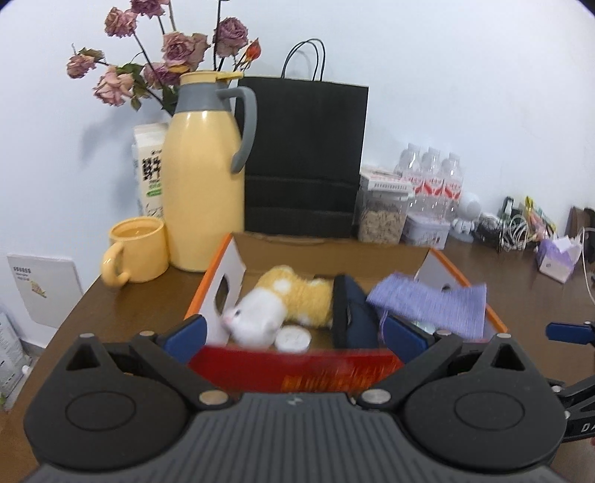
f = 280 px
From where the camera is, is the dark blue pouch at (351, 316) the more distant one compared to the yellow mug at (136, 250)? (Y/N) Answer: N
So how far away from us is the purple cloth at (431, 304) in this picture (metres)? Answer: 0.302
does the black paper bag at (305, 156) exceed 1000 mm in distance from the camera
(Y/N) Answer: N
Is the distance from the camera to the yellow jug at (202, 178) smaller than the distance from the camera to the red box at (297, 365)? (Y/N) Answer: N
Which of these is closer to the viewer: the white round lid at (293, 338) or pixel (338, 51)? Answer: white round lid at (293, 338)
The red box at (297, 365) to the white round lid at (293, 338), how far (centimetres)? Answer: 8.6
